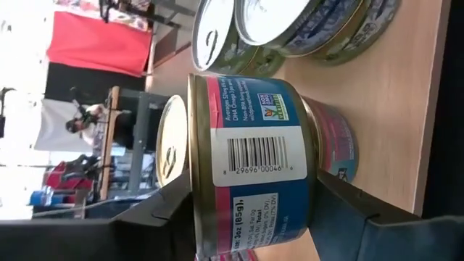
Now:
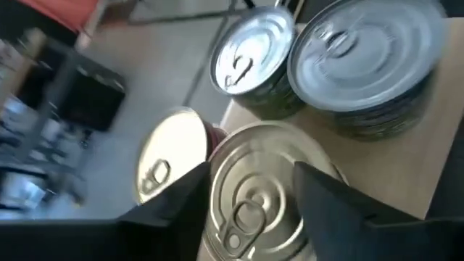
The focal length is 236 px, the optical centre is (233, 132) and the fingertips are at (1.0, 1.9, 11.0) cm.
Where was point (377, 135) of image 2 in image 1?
[349, 50]
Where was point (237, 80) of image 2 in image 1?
[210, 55]
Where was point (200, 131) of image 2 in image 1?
[184, 110]
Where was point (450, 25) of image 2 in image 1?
out of view
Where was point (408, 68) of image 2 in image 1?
out of view
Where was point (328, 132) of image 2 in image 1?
[311, 67]
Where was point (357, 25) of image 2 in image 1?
out of view
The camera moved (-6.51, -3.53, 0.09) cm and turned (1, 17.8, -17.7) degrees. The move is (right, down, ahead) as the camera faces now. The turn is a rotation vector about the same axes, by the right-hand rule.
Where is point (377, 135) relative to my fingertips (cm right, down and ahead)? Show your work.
Match in image 1: (349, 50)
Lens distortion: small
With the camera's turn undone = (349, 50) rotated by (-1, -17.8, 17.7) degrees = (284, 87)
Disparity in x = 284 - 377 = -93 px
Pixels from centre = 284 - 233 = 51 px
Depth = (focal length × move right - pixels from centre × move ahead) / disparity = (236 × (-6.51) - 51 × 0.09) / (-93) = (-1536.36 - 4.59) / (-93) = -1540.95 / (-93) = 16.6 cm
Right of the camera = (x - centre x) × depth / focal length = (377 - 233) × 16.6 / 236 = 10.1 cm
Down from the camera = (y - centre y) × depth / focal length = (135 - 132) × 16.6 / 236 = 0.2 cm
Offset = (right, down, depth) - fingertips = (10.1, 0.2, 16.6) - (1.0, 1.9, 11.0) = (9.1, -1.7, 5.6) cm
Between the fingers? no
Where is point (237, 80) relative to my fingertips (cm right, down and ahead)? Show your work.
Match in image 1: (210, 55)
Lens distortion: small
With the camera's turn undone = (210, 55) rotated by (-1, -17.8, 17.7) degrees = (159, 39)
Disparity in x = 159 - 237 = -78 px
Pixels from centre = 159 - 233 = -74 px
Depth = (focal length × move right - pixels from centre × move ahead) / disparity = (236 × (-6.51) - (-74) × 0.09) / (-78) = (-1536.36 - (-6.66)) / (-78) = -1529.7 / (-78) = 19.6 cm
Right of the camera = (x - centre x) × depth / focal length = (237 - 233) × 19.6 / 236 = 0.3 cm
Down from the camera = (y - centre y) × depth / focal length = (80 - 132) × 19.6 / 236 = -4.3 cm
Offset = (right, down, depth) - fingertips = (0.3, -4.3, 19.6) - (1.0, 1.9, 11.0) = (-0.7, -6.2, 8.6) cm
Between the fingers? no
